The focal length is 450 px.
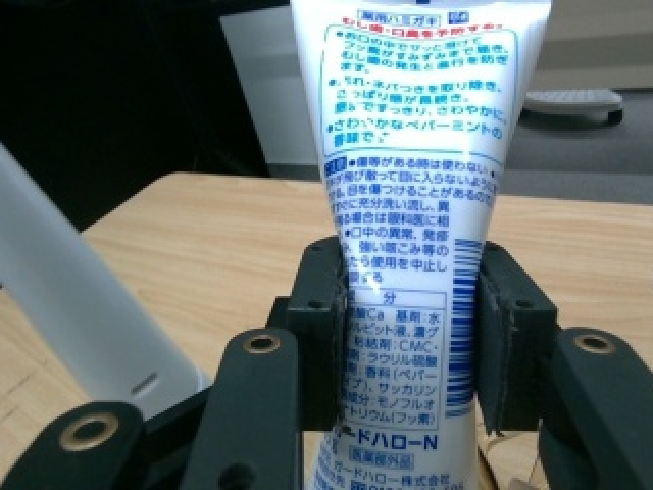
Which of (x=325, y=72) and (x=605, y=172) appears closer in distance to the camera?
(x=325, y=72)

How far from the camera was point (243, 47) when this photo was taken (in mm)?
1450

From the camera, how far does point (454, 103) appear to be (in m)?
0.081

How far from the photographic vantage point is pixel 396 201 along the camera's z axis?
80 mm

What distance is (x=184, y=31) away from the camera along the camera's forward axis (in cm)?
127.4

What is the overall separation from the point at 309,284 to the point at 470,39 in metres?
0.055

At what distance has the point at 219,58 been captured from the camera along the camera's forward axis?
1389 millimetres

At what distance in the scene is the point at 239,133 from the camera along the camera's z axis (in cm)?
150.9

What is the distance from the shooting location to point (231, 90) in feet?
4.763

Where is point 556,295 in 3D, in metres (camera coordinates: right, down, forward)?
(0.141, 0.031, 0.261)

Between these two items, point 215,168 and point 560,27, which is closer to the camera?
point 560,27

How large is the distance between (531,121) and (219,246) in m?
1.547

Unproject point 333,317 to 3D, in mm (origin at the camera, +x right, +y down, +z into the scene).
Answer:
(1, 12, 74)

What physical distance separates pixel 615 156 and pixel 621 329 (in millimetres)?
1334

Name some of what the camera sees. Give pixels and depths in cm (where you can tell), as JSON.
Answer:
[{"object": "toothpaste tube", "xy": [411, 205], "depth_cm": 8.0}, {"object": "toothbrush handle", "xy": [43, 297]}]

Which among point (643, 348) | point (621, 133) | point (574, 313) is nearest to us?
point (643, 348)

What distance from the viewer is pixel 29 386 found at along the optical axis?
323mm

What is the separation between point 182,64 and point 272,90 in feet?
1.009
